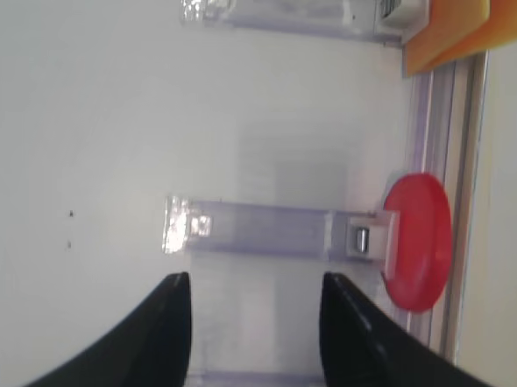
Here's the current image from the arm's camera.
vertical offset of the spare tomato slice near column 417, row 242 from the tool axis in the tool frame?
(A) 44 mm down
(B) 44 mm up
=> (A) 44 mm down
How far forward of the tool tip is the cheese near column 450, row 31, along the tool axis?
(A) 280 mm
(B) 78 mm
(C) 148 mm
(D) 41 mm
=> (C) 148 mm
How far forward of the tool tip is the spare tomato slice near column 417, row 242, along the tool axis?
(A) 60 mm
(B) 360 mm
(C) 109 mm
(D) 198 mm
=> (C) 109 mm
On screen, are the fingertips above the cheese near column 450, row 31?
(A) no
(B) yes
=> (A) no
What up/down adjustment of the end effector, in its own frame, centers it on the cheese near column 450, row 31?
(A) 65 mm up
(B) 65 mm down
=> (A) 65 mm up
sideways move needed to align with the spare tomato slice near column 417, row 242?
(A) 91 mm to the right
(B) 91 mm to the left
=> (A) 91 mm to the right
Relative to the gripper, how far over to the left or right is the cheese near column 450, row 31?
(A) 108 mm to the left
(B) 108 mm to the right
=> (B) 108 mm to the right
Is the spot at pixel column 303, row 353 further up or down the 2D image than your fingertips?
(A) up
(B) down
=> (B) down
